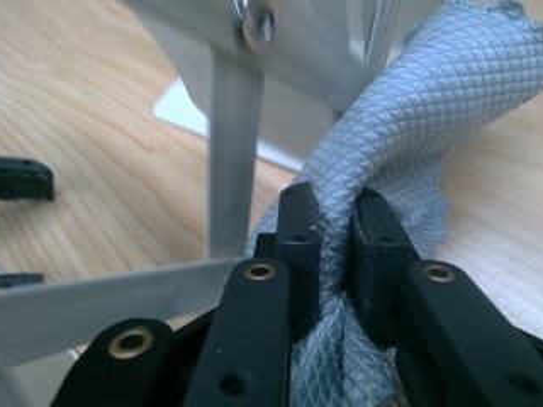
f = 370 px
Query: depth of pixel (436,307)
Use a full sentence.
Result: As far as I can tell, pixel (436,307) is 6.0 cm from the camera.
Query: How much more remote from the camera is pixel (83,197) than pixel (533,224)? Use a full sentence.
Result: The front-to-back separation from pixel (533,224) back to pixel (83,197) is 7.1 cm.
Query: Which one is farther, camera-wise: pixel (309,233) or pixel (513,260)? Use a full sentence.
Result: In this photo, of pixel (309,233) and pixel (513,260), the more distant one is pixel (513,260).
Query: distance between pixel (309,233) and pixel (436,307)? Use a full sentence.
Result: The vector from pixel (309,233) to pixel (436,307) has a length of 3.0 cm.
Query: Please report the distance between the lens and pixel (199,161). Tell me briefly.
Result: Pixel (199,161) sits 18.3 cm from the camera.
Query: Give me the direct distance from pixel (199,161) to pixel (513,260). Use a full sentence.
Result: Pixel (513,260) lies at a distance from pixel (199,161) of about 13.9 cm.
